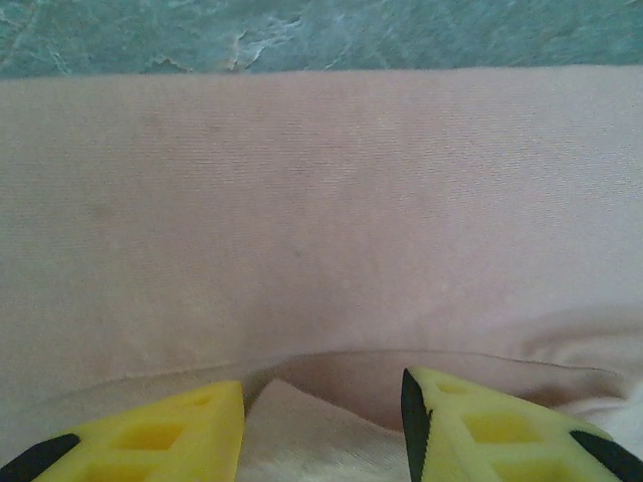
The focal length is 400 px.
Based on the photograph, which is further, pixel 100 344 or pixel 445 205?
pixel 445 205

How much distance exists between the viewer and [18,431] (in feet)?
0.305

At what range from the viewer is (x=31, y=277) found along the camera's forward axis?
89 millimetres

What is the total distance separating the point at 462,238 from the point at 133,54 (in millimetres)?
103

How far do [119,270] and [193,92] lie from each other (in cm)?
4.6

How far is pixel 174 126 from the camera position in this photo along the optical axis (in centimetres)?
9.4

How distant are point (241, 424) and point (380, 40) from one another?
10.5 centimetres

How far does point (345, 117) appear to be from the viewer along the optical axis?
0.349ft

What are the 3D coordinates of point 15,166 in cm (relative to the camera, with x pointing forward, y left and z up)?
(8.5, 6.6, 1.7)

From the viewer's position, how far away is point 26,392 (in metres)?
0.092

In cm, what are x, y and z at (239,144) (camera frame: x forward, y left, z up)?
(9.9, 1.9, 2.5)

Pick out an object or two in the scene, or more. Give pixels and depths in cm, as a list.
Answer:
- pink t-shirt (322, 201): 10.8 cm

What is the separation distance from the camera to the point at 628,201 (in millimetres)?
143

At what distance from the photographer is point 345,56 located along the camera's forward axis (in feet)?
0.342

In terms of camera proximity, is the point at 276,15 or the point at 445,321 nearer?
the point at 276,15

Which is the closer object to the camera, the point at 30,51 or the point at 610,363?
the point at 30,51

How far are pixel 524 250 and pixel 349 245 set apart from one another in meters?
0.064

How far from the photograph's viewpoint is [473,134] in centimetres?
11.9
